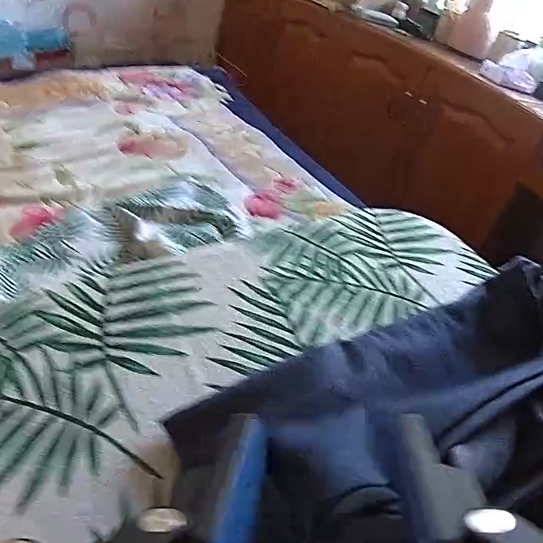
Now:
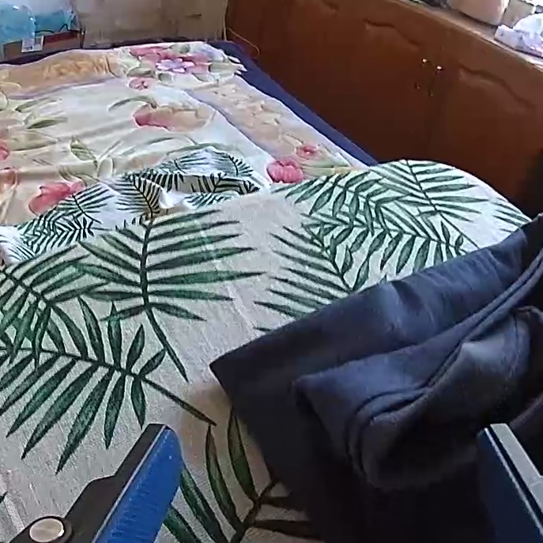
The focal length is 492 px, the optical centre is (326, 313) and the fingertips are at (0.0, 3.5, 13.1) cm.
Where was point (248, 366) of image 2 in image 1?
[194, 425]
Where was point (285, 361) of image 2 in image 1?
[232, 420]
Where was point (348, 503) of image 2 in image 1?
out of view
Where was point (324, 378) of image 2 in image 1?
[271, 435]
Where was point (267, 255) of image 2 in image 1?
[224, 310]
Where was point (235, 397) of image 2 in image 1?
[182, 454]
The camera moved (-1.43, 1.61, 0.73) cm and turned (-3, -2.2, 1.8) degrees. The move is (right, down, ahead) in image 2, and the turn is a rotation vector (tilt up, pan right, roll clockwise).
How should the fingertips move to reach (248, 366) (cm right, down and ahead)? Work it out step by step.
In image 1: (194, 425)
Lens distortion: too large to triangulate
Depth ≈ 18.0 cm
Right of the camera = (x - centre x) * depth / focal length = (248 - 326) * 18.0 / 492 = -2.9 cm
Down from the camera = (y - centre y) * depth / focal length = (366 - 313) * 18.0 / 492 = 1.9 cm
Offset = (right, down, depth) - fingertips = (-2.9, 1.9, 18.0) - (0.0, 3.5, 13.1) = (-2.9, -1.6, 4.9) cm
Between the fingers? no
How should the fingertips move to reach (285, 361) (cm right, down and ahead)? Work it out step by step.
In image 1: (232, 420)
Lens distortion: too large to triangulate
Depth ≈ 17.8 cm
Right of the camera = (x - centre x) * depth / focal length = (285 - 326) * 17.8 / 492 = -1.5 cm
Down from the camera = (y - centre y) * depth / focal length = (361 - 313) * 17.8 / 492 = 1.7 cm
Offset = (right, down, depth) - fingertips = (-1.5, 1.7, 17.8) - (0.0, 3.5, 13.1) = (-1.5, -1.8, 4.7) cm
Between the fingers? no
